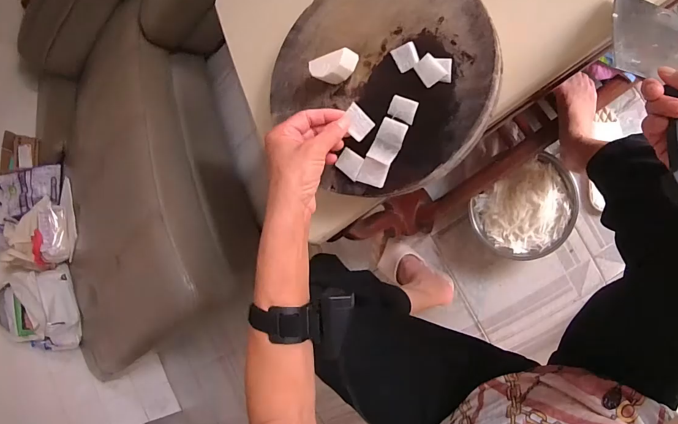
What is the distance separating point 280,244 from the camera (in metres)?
0.345

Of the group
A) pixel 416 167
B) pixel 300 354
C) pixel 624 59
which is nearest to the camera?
pixel 624 59

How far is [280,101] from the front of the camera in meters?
0.507

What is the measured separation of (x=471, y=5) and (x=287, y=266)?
13.32 inches

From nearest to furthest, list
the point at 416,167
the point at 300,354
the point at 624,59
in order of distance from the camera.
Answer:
the point at 624,59 < the point at 300,354 < the point at 416,167

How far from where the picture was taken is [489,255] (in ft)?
2.716

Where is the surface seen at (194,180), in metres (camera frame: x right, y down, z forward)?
(-0.425, -0.088, 1.044)

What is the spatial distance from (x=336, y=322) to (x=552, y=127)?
0.568m

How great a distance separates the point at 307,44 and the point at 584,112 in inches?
19.47

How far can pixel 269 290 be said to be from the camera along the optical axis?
34.6cm

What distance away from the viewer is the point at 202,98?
1.341 metres

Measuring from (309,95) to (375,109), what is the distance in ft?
0.354

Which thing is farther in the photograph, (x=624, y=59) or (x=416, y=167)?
(x=416, y=167)

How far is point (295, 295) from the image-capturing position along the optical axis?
355 mm

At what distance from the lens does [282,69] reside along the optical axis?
51.0cm

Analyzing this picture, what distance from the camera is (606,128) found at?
2.093 feet

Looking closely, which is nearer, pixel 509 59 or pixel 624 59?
pixel 624 59

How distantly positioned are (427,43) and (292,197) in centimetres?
22.7

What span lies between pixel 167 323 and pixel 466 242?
0.785 m

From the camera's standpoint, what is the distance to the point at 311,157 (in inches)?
13.95

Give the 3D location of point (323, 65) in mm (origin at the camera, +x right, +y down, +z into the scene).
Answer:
(-22, -171, 423)

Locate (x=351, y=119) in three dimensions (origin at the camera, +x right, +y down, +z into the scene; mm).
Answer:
(13, -98, 397)

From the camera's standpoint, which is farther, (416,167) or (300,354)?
(416,167)
